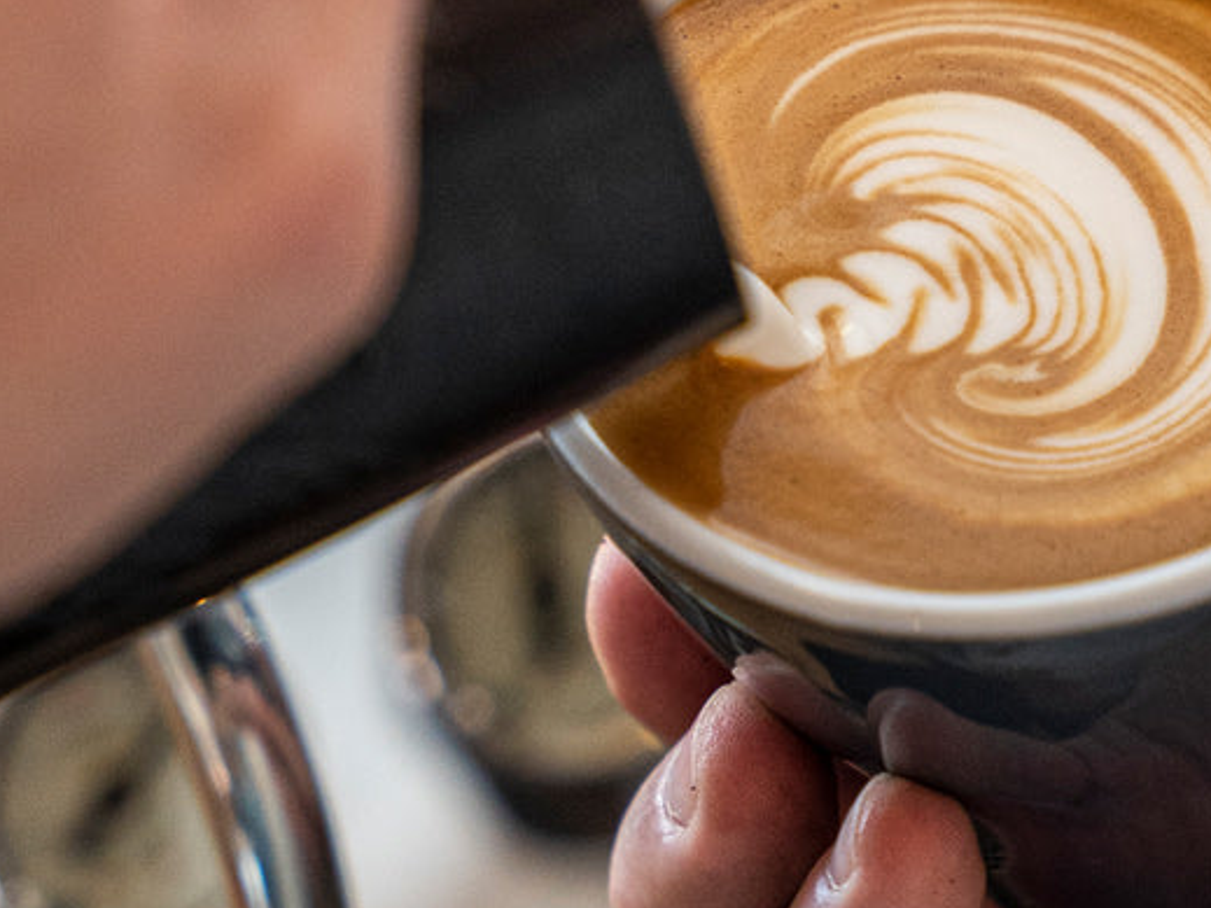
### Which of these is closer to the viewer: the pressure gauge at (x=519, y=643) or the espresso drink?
The espresso drink

